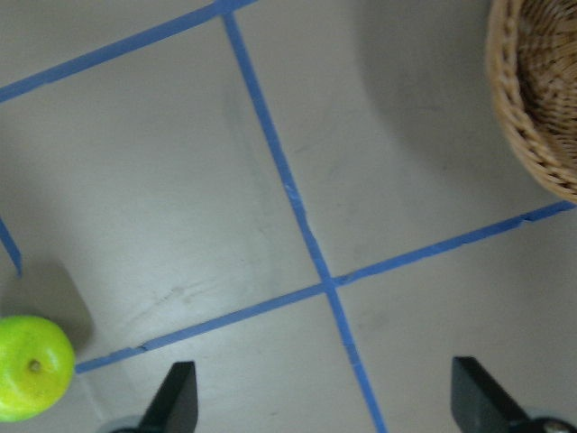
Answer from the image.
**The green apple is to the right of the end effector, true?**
no

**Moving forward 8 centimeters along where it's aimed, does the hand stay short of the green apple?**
yes

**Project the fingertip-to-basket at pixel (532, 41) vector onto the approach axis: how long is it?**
16.5 centimeters

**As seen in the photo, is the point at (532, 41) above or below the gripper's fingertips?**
above

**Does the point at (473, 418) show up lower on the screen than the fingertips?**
yes

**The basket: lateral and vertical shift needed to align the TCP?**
right: 16.5 centimeters and up: 16.9 centimeters

